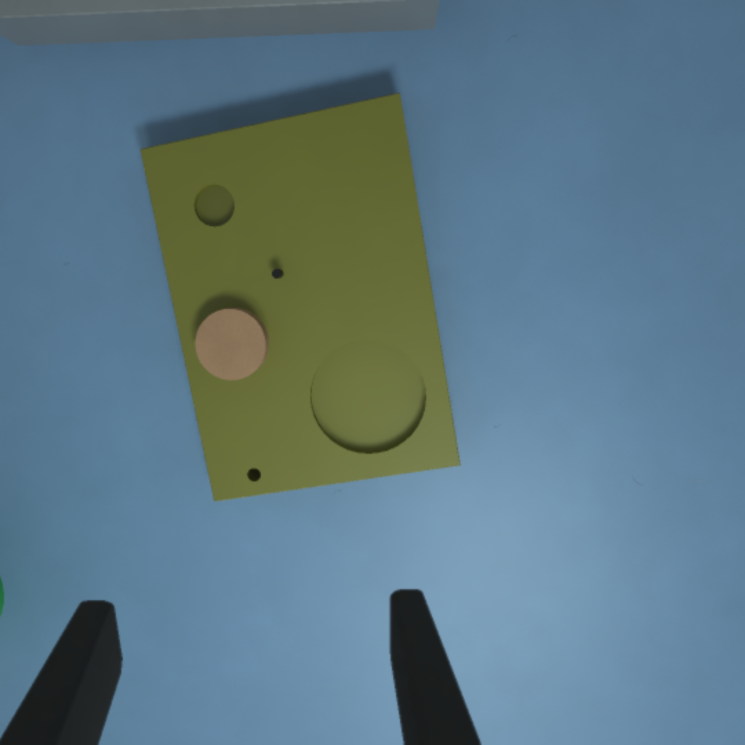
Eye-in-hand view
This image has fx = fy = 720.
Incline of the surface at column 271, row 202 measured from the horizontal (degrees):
0
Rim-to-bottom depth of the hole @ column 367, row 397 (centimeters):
0.5
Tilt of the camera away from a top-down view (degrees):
9
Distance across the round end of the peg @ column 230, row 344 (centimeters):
3.1
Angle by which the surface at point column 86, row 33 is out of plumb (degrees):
0
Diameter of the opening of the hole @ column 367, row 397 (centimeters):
5.1
